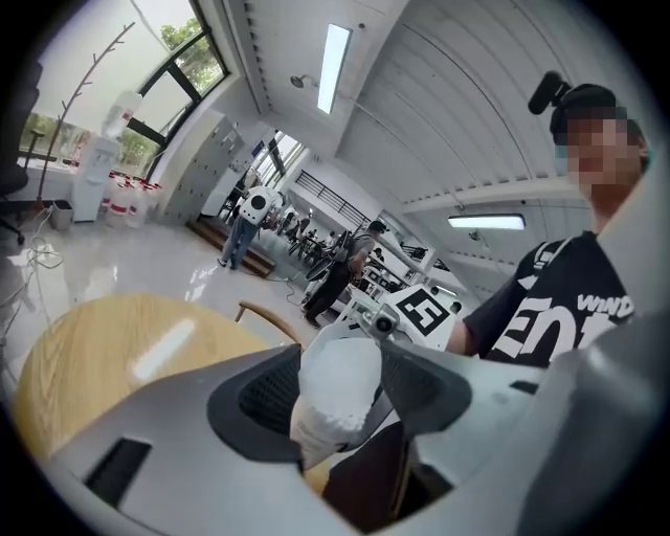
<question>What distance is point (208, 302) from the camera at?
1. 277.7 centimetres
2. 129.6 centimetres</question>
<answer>2. 129.6 centimetres</answer>
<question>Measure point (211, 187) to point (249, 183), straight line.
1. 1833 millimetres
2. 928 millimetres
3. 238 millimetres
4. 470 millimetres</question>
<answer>1. 1833 millimetres</answer>
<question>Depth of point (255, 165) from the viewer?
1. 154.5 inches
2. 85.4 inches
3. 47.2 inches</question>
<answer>1. 154.5 inches</answer>
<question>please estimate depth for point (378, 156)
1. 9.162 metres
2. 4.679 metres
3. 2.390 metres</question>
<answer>3. 2.390 metres</answer>
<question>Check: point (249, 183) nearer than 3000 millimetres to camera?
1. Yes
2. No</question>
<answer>2. No</answer>
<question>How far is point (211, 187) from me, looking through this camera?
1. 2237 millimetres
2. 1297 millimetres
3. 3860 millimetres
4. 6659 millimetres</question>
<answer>1. 2237 millimetres</answer>
